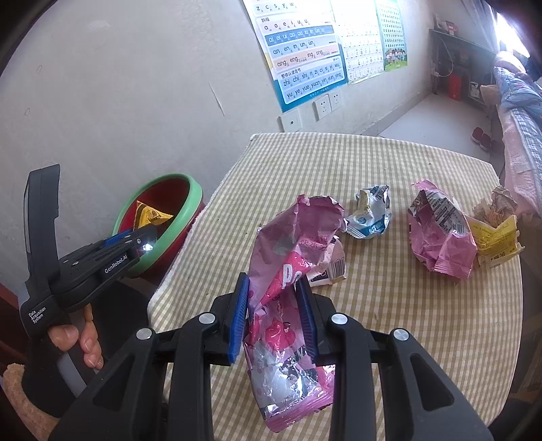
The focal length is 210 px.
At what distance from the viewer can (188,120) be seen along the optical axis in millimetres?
477

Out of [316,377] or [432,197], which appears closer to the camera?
[316,377]

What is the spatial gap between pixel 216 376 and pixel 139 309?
0.507 ft

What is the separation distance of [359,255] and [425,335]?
0.126m

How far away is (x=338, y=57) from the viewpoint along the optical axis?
0.603 metres

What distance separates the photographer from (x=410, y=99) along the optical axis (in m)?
1.085

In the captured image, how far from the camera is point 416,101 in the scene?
1.143 m

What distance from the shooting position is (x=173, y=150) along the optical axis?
501 mm

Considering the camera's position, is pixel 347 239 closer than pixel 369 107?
Yes

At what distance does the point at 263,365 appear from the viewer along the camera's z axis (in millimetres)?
92

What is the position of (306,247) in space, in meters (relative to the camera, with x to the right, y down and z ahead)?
(0.019, 0.010, 0.112)

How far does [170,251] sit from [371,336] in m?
0.308

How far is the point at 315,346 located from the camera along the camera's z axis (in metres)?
0.066

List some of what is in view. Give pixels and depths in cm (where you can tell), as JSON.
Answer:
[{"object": "yellow wrapper", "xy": [148, 213], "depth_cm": 21.1}, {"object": "bed", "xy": [522, 112]}, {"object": "checked table", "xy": [406, 322], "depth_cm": 16.9}, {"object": "pink wrapper", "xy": [440, 233], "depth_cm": 18.3}, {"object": "long pink foil bag", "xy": [284, 271], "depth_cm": 10.6}, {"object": "bin", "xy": [192, 200], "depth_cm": 33.7}]

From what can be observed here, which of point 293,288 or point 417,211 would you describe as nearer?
point 293,288

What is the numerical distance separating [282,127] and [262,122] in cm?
8.9

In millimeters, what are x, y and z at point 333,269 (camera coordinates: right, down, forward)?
(68, 45, 219)

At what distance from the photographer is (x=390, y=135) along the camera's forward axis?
1.023 meters
